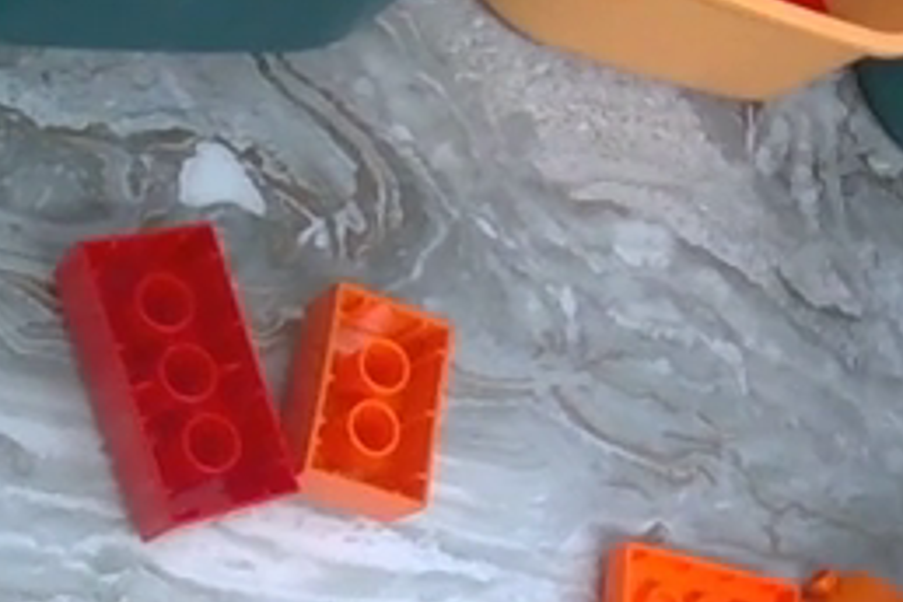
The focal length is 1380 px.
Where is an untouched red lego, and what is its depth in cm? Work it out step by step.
Position in the image: (155, 320)
Endpoints: (128, 235), (218, 515)
Apparent size = sqrt((218 - 128)^2 + (515 - 235)^2) = 294 px
Real size: about 6.3 cm
Distance from the camera = focal length * real size / apparent size = 1380 * 6.3 / 294 = 29.6 cm
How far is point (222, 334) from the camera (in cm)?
30.2
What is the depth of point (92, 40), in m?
0.31
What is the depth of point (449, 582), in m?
0.35
